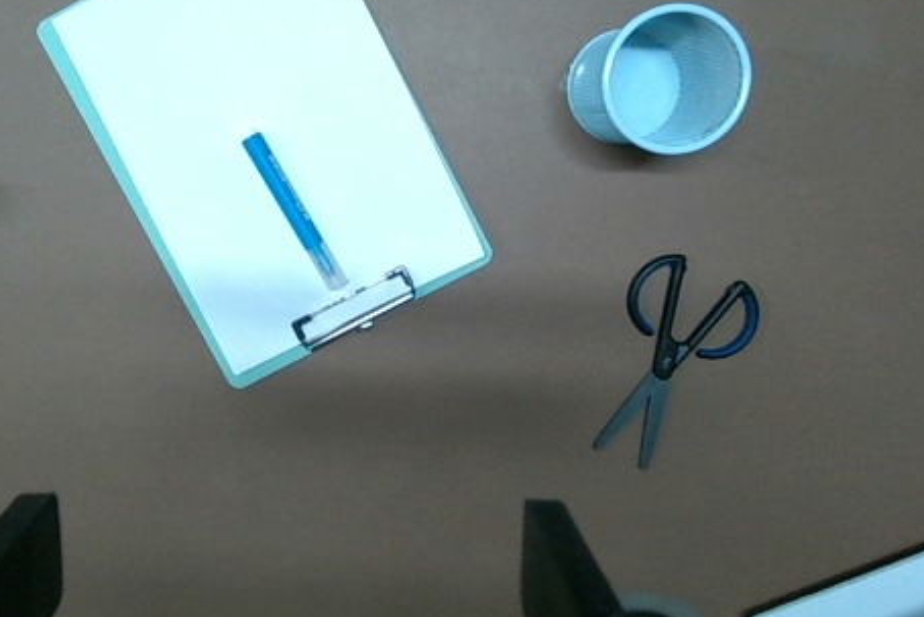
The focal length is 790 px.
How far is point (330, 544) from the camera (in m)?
0.610
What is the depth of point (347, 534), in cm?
60.9
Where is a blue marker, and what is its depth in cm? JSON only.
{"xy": [253, 143], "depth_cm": 56.9}
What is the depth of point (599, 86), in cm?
48.8
